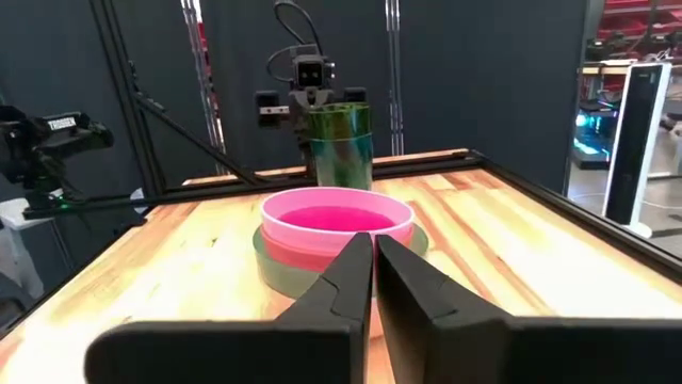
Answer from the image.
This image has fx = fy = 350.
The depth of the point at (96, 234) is 0.730 m.
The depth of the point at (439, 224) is 0.536 m.
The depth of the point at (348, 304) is 0.063 m.
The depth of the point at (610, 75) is 2.918 m.
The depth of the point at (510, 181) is 0.668 m.
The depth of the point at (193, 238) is 0.576 m.
